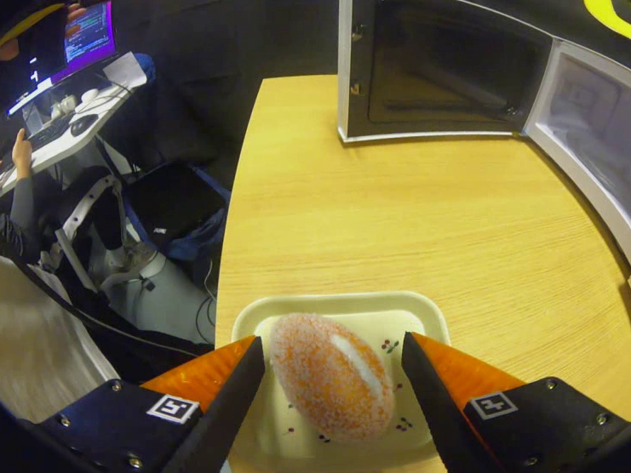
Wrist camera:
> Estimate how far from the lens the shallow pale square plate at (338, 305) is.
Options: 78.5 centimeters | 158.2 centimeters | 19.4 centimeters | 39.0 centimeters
19.4 centimeters
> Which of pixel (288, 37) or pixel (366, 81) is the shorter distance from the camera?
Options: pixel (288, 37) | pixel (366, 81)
pixel (366, 81)
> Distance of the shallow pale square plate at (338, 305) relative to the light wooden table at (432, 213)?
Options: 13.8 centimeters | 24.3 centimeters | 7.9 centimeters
13.8 centimeters
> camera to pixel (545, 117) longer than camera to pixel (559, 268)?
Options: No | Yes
Yes
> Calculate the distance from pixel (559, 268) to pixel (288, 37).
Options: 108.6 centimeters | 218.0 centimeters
108.6 centimeters
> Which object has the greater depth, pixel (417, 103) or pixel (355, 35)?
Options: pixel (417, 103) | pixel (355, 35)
pixel (417, 103)
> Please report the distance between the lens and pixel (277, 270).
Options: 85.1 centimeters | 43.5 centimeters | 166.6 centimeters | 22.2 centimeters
22.2 centimeters
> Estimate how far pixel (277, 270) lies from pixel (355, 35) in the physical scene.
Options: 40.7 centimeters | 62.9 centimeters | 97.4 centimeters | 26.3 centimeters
26.3 centimeters
